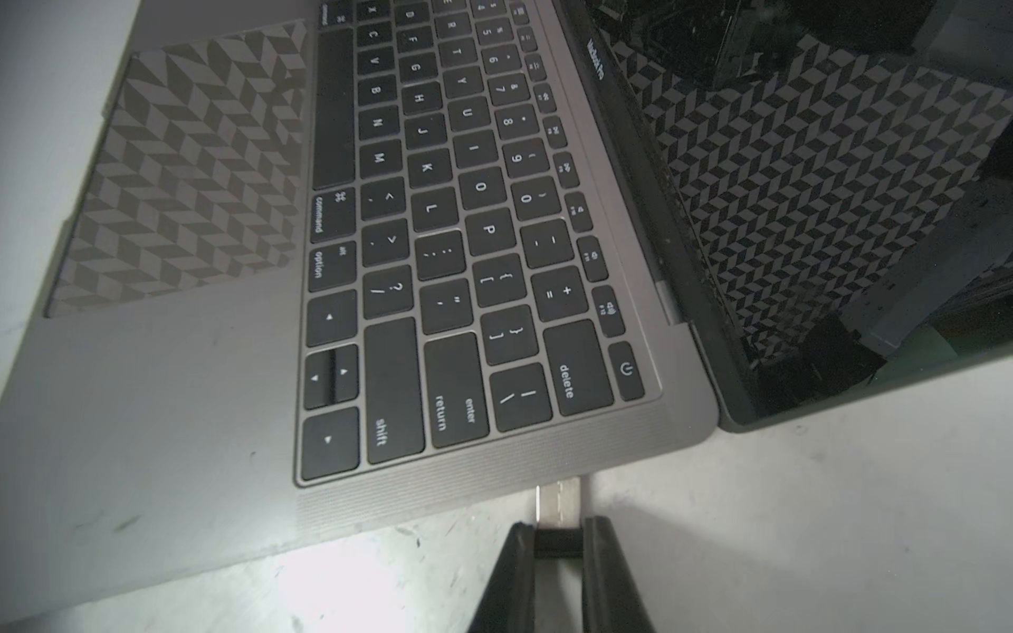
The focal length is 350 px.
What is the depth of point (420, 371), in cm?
10.3
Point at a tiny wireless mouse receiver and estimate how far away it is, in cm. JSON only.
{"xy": [557, 515], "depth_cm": 9.6}
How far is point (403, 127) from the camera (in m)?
0.135
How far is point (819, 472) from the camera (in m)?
0.101
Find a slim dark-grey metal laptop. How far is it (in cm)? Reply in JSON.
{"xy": [164, 384], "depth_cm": 10.8}
